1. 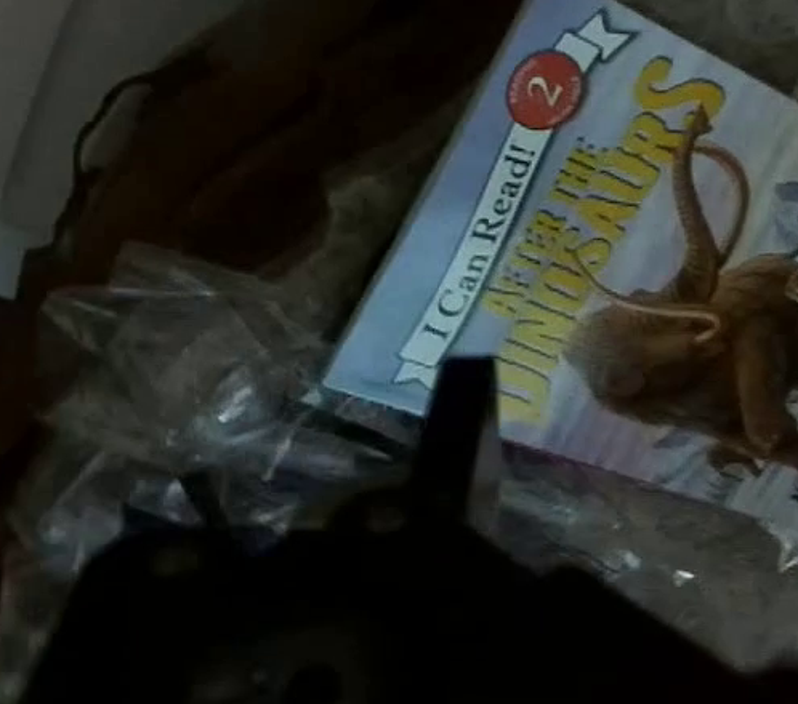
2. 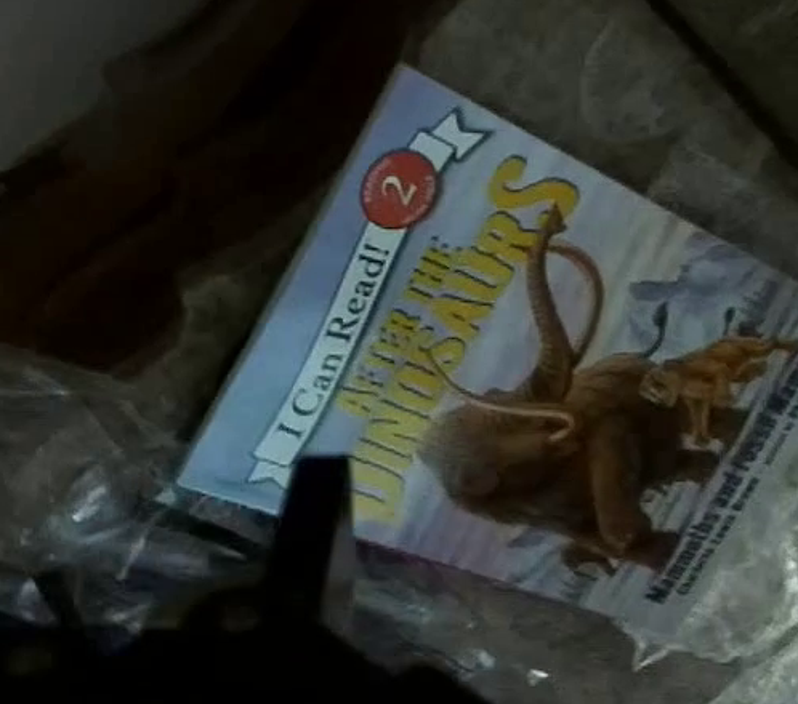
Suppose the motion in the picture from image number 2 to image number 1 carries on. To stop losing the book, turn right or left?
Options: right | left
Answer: right
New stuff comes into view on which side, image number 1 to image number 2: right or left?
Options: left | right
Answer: right
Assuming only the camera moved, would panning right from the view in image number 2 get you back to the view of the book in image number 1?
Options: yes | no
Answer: no
